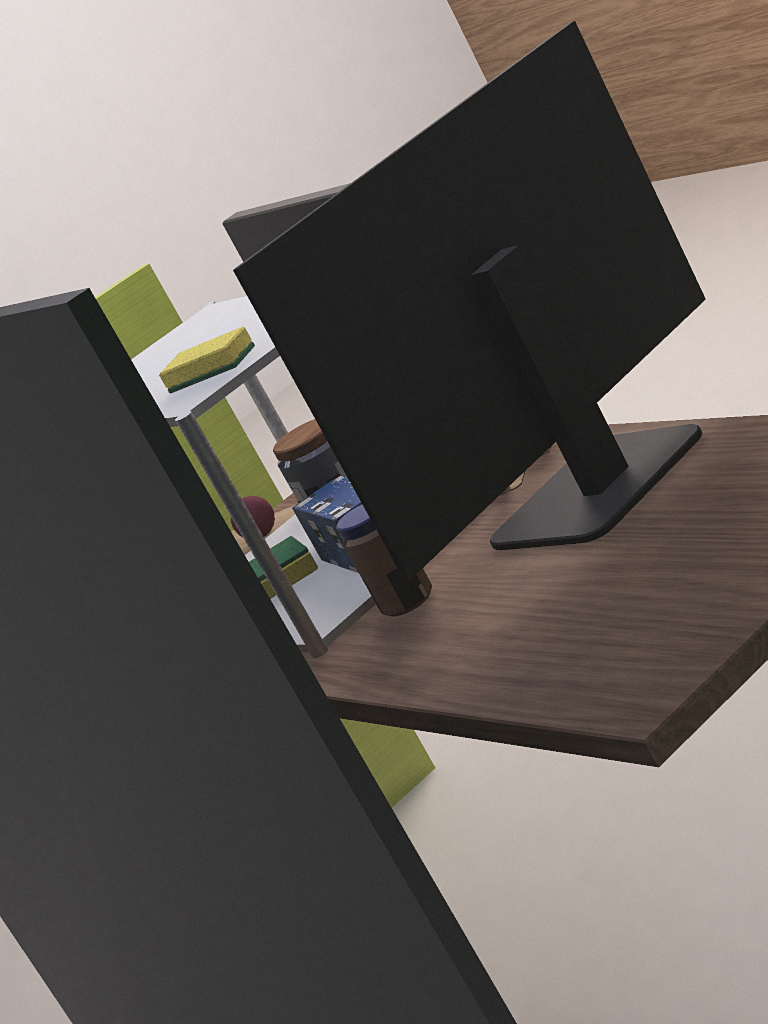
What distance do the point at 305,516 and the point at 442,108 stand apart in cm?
403.3

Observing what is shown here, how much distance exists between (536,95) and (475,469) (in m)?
0.42

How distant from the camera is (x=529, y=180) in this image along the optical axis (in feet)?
6.83

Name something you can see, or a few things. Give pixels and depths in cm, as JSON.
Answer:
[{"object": "sponge", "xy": [207, 360], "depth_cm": 207.8}]

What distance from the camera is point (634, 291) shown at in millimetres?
2176

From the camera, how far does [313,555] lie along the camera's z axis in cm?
234.1

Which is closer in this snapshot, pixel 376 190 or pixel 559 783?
pixel 376 190

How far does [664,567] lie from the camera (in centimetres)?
186.4

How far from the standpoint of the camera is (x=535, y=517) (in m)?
2.11

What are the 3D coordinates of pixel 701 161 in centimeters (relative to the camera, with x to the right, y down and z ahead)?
(90.8, -100.2, 564.3)

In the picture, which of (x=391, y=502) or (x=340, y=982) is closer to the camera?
(x=340, y=982)

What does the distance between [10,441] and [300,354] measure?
42.4cm

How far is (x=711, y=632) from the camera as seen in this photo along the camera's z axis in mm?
1701

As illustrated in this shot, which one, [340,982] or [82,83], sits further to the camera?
[82,83]

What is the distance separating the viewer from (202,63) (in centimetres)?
564.4

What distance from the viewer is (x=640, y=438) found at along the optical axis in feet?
7.10

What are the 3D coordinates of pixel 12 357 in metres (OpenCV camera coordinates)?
(-0.265, -0.110, 1.408)

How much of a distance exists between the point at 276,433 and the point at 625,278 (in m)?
0.54
